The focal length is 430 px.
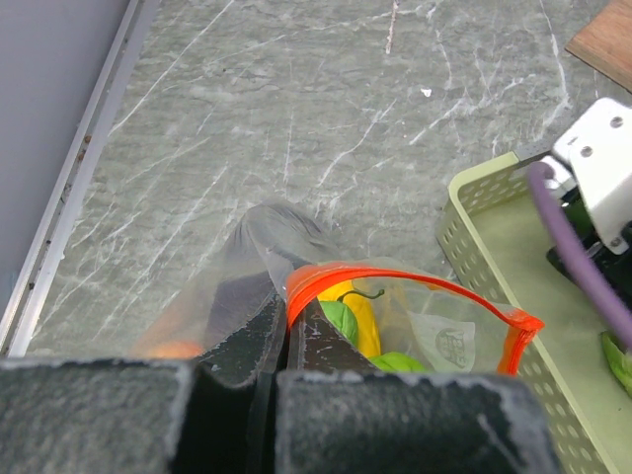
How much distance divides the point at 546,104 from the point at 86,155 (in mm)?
485

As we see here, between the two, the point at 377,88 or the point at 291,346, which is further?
the point at 377,88

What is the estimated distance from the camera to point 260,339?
3.59 inches

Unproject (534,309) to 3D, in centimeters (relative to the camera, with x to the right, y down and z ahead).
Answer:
(18.8, 6.2, 36.4)

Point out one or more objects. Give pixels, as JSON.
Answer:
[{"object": "bag", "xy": [435, 331]}]

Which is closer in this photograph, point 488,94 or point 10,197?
point 10,197

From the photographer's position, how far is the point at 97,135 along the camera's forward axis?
1.469 feet

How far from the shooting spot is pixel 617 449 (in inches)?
12.73

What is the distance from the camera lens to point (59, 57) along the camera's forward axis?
0.441 meters

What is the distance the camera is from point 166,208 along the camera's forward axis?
405 mm

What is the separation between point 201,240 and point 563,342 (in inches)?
12.82

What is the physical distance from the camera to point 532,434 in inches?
1.21

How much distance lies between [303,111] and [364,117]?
0.210 ft

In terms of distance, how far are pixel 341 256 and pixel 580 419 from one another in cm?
21.1

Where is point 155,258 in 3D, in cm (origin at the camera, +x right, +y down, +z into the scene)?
(-14.6, 1.9, 38.7)

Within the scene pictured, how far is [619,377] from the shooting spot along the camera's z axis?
325mm

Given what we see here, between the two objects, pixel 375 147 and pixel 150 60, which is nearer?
pixel 375 147

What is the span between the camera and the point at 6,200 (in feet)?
1.297
